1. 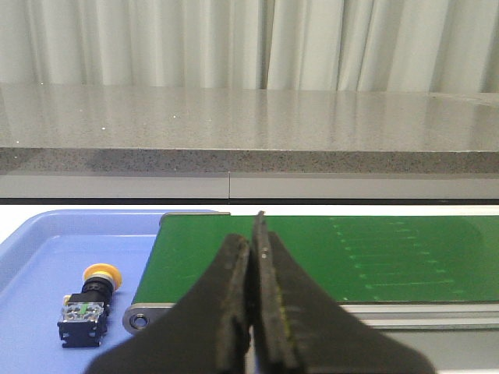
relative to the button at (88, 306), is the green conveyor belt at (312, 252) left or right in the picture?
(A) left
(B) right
(B)
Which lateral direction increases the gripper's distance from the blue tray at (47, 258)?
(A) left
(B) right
(B)
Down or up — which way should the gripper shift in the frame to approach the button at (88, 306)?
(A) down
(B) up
(A)
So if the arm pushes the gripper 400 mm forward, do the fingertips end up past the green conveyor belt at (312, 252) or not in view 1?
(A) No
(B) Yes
(B)
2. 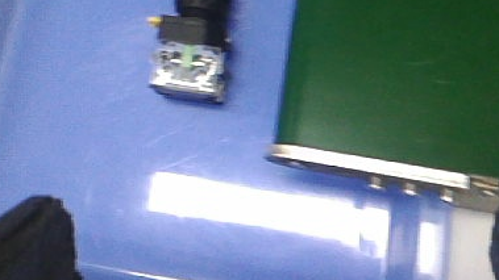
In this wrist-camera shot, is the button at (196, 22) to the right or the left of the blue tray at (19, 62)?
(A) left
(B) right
(B)
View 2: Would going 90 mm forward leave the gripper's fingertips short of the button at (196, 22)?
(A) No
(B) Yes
(B)
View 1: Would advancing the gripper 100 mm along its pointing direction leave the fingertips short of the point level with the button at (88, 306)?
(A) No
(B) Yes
(B)
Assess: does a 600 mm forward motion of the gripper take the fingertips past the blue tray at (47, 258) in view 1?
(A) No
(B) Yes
(B)
